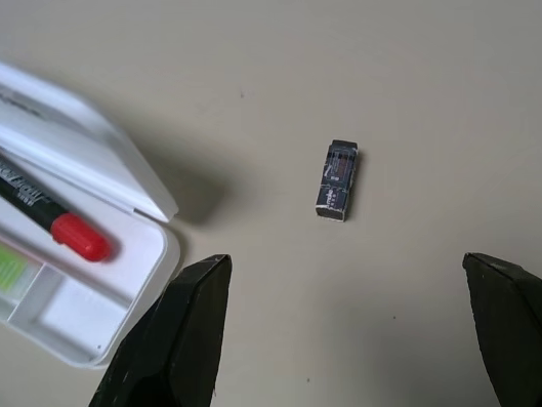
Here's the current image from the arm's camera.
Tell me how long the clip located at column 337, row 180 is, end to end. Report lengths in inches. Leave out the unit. 1.8
